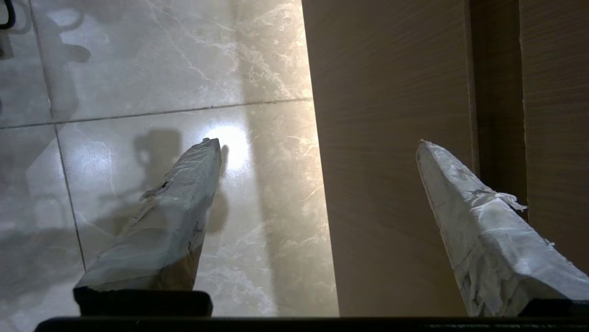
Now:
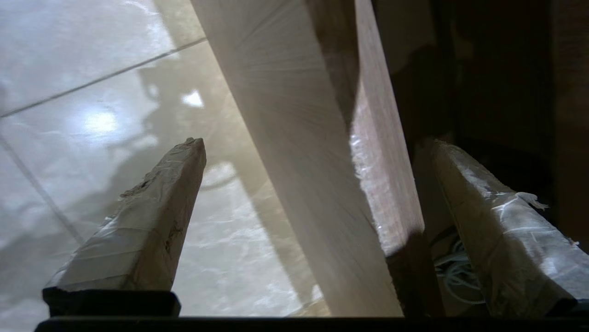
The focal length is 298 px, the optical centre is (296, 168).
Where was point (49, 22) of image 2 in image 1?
[133, 68]
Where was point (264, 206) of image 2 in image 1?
[247, 250]
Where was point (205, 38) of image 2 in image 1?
[239, 104]
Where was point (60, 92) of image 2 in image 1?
[118, 115]
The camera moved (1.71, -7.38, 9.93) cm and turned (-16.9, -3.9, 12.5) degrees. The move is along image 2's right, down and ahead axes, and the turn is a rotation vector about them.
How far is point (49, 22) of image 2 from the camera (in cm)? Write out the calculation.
Match in image 1: (133, 68)
Lens distortion: small
With the camera's turn undone = (133, 68) rotated by (16.9, 3.9, -12.5) degrees = (109, 6)
Shift in x = 109 - 49 = 60 px
Pixels from centre = 109 - 296 = -187 px
Depth = (focal length * move right - pixels from centre * move ahead) / shift = (298 * 1.71 - (-187) * 9.93) / 60 = (509.58 - (-1856.91)) / 60 = 2366.49 / 60 = 39.4 cm
